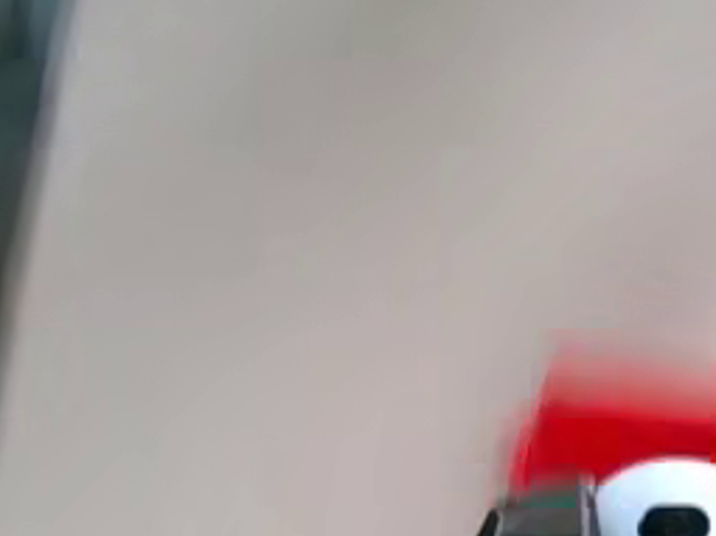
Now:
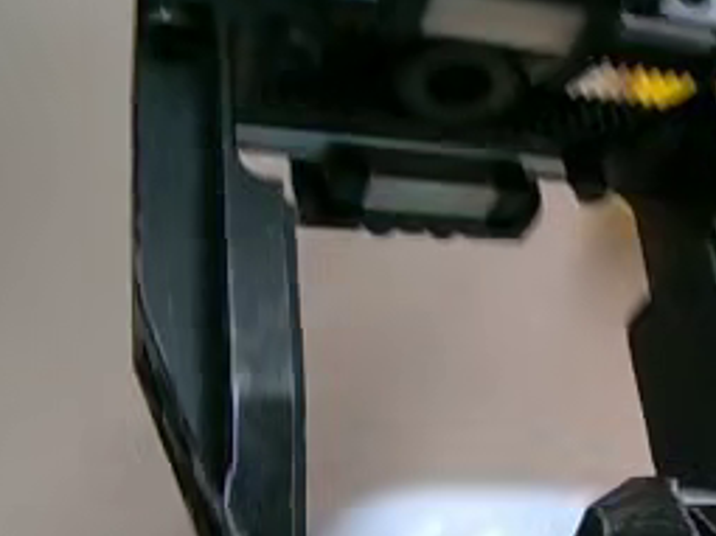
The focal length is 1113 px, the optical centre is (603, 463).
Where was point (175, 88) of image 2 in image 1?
moved
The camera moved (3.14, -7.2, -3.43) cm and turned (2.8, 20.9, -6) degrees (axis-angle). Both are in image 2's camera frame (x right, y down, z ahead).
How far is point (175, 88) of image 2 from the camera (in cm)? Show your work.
Match in image 1: it moved, so can't triangulate
Estimated depth ≈ 12.1 cm
